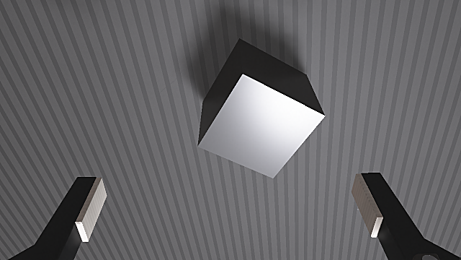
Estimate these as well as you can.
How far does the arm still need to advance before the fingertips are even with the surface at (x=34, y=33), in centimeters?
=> 9.8 centimeters
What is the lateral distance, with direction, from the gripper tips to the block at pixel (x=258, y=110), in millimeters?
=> Right by 15 millimeters
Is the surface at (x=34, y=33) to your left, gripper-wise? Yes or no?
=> Yes
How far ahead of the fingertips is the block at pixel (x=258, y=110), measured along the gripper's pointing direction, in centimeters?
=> 4.9 centimeters
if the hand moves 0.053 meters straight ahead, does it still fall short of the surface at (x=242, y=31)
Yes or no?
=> Yes
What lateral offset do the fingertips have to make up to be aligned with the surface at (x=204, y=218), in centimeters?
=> Left by 2.1 centimeters
